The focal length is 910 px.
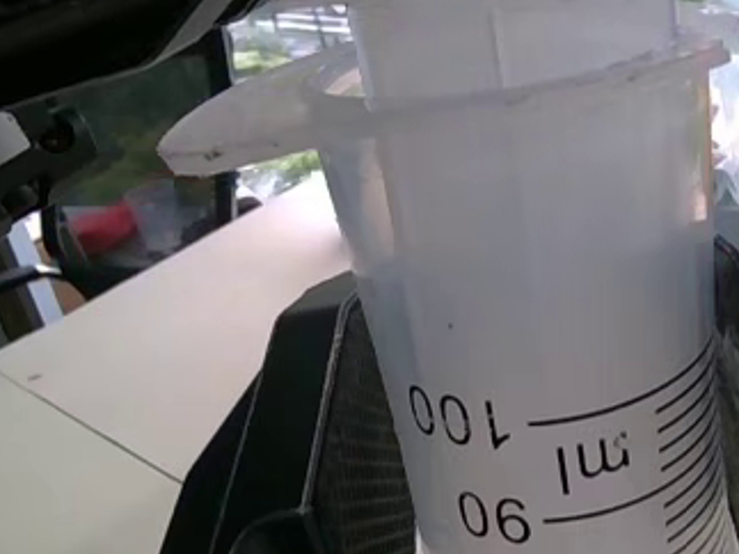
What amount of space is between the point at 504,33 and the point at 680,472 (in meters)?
0.04

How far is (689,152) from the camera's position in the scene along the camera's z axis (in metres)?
0.07

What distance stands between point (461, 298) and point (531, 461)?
1.6 cm

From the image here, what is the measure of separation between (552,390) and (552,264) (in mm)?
11

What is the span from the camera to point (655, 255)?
73 millimetres

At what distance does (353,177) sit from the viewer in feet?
0.25

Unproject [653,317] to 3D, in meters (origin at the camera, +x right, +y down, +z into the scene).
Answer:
(0.024, 0.003, 0.075)

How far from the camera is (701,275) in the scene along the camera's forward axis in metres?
0.08

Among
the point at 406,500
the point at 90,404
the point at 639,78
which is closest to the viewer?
the point at 639,78

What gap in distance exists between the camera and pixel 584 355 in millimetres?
74

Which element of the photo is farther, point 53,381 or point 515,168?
point 53,381

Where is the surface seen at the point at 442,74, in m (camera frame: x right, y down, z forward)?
(0.006, -0.016, 0.069)

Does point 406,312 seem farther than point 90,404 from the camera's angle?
No

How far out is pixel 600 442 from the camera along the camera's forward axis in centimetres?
7.7

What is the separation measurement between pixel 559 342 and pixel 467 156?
1.7cm

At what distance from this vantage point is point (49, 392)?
61.1 cm

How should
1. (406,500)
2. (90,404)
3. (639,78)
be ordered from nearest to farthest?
1. (639,78)
2. (406,500)
3. (90,404)

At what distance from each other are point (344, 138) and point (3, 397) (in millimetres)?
600

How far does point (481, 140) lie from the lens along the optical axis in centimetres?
6.9

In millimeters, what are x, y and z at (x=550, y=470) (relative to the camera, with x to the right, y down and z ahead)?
(16, 17, 78)

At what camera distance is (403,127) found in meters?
0.07

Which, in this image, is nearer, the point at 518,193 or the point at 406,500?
the point at 518,193
